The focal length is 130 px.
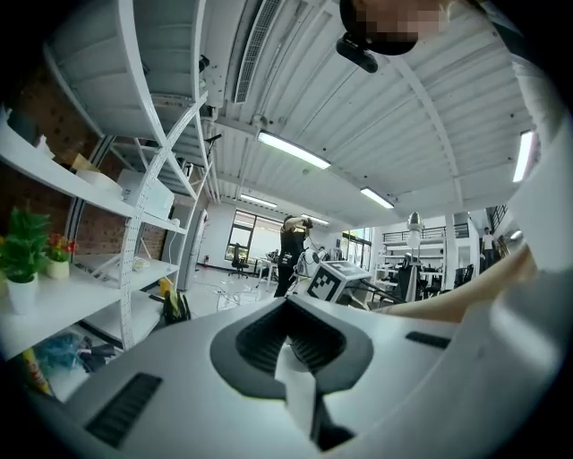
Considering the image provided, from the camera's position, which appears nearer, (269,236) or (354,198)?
(354,198)

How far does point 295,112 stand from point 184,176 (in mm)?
1671

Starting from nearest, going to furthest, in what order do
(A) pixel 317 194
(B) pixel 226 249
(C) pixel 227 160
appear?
(C) pixel 227 160 → (A) pixel 317 194 → (B) pixel 226 249

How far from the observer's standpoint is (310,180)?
3152 millimetres

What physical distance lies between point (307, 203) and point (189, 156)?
11.440 feet

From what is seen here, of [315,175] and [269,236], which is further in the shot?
[269,236]

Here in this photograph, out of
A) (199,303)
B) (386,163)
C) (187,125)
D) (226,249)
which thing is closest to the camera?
(187,125)

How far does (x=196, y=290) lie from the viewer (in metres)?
2.098

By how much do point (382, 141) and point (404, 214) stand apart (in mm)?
3205

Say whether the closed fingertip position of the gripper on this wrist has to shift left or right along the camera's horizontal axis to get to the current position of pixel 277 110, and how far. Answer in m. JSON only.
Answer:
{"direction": "left", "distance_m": 0.137}

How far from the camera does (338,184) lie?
9.982 ft

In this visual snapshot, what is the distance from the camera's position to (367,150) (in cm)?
191.5

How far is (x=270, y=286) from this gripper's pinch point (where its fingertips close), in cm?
396.8

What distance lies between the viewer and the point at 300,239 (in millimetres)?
2053

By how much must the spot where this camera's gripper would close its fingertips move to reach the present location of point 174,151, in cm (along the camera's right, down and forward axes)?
(-131.8, -97.6, 107.3)

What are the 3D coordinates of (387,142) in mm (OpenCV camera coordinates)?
(1605, -1409, 1628)

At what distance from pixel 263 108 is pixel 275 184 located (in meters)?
2.098

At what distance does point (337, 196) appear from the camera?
11.871 ft

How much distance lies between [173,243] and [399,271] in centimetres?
311.8

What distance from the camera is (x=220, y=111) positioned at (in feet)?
5.180

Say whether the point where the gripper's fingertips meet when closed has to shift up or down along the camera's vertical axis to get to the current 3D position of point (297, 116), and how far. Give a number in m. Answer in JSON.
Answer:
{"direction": "up", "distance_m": 1.710}

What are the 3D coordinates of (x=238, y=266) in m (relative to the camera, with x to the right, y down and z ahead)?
(-1.507, 1.145, 4.090)

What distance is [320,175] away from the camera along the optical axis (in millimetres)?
2863

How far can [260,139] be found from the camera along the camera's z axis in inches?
67.01

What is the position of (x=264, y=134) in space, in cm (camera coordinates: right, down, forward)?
(-29.3, -131.6, 160.3)

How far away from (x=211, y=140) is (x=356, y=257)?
15.716ft
